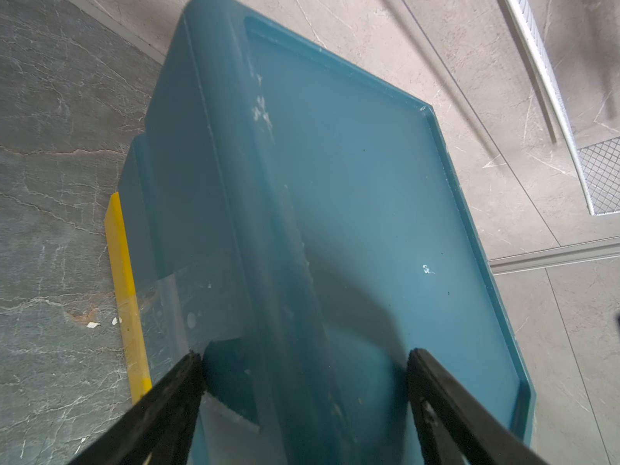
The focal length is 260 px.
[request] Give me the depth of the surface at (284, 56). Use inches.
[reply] 3.7 inches.
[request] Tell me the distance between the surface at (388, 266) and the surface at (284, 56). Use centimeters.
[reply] 8.6 centimeters.
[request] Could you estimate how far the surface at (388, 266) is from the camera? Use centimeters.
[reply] 10.7 centimeters.
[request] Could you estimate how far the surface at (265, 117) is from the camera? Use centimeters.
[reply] 7.8 centimeters.
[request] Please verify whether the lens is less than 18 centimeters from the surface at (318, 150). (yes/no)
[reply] Yes.
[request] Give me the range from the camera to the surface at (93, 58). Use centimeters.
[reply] 25.0 centimeters.
